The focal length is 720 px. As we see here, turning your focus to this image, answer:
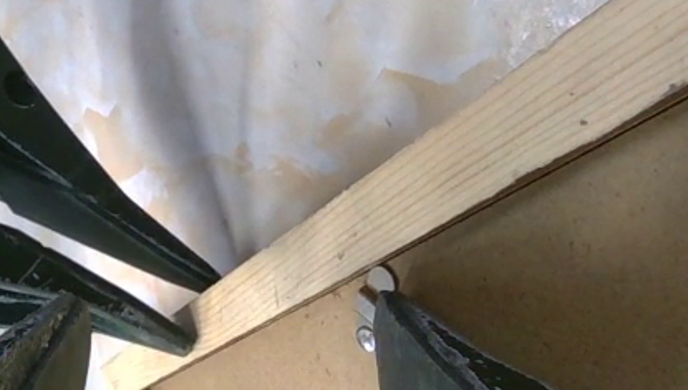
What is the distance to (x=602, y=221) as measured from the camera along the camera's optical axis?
11.9 centimetres

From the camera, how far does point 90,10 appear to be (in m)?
0.24

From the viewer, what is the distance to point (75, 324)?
12.7 centimetres

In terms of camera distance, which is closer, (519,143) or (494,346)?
(519,143)

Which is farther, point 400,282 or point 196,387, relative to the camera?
point 196,387

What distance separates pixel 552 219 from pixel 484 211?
0.01 metres

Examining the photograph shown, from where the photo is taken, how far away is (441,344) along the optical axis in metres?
0.12

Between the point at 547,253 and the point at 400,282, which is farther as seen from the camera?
the point at 400,282

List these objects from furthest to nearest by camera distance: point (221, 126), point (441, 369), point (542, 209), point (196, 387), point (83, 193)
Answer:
1. point (196, 387)
2. point (221, 126)
3. point (83, 193)
4. point (542, 209)
5. point (441, 369)

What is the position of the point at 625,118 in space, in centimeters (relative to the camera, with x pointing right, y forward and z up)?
(3.8, 10.2, 1.0)

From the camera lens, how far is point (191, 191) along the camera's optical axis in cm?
21.9

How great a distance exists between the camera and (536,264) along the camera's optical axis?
130 mm

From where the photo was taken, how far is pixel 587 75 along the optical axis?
0.10 meters

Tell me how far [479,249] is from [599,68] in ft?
0.14

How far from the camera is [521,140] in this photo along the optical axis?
0.373 ft

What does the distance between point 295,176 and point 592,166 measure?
0.08 m

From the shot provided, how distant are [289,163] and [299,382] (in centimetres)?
5.7

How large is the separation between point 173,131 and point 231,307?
6.6cm

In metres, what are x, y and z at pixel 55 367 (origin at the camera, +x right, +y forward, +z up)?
(-0.048, 0.113, -0.029)

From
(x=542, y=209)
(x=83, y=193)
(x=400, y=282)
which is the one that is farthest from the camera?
(x=83, y=193)

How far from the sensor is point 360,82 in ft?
0.52

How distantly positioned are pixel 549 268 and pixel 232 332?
89 mm

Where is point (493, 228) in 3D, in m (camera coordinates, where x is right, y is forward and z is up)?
(0.026, 0.134, -0.006)
